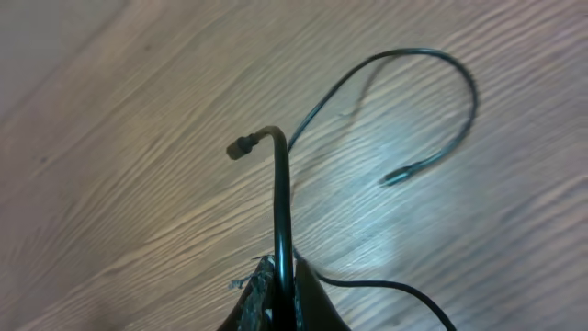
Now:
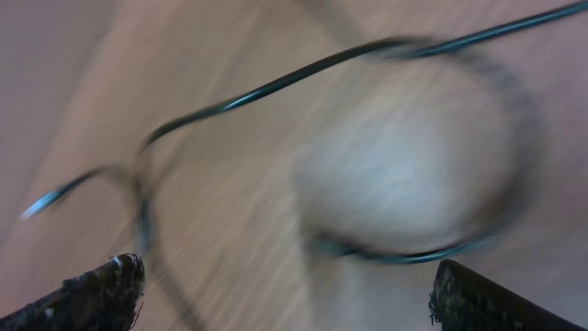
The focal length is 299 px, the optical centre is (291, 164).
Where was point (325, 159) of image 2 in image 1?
out of view
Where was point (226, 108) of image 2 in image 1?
out of view
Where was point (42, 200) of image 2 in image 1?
out of view
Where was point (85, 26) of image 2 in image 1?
out of view
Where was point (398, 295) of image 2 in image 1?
[429, 32]
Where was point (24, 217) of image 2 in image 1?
out of view
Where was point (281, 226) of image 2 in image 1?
out of view
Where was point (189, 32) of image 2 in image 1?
out of view
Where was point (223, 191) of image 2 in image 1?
out of view
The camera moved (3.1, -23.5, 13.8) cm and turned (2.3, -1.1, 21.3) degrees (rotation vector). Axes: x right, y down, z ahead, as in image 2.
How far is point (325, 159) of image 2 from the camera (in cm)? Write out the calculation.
Match in image 1: out of view, so can't triangulate
Depth by eye ~ 18.5 cm
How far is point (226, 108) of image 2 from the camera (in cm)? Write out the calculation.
Match in image 1: out of view, so can't triangulate
Depth by eye ~ 22.0 cm
